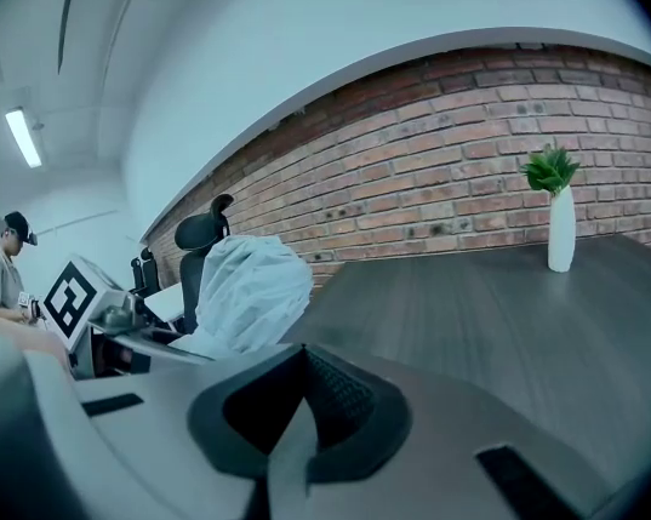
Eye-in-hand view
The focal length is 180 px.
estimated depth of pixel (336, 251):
82.2 centimeters.
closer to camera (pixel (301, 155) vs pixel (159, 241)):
Pixel (301, 155).
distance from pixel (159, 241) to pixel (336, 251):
269.0 centimeters.
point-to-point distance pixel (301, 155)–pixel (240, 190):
46.2 centimeters.
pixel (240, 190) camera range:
96.6 centimeters.
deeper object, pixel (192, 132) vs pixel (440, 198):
Pixel (192, 132).
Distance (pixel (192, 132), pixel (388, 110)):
111.3 centimeters.
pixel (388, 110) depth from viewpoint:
53.0 centimeters.
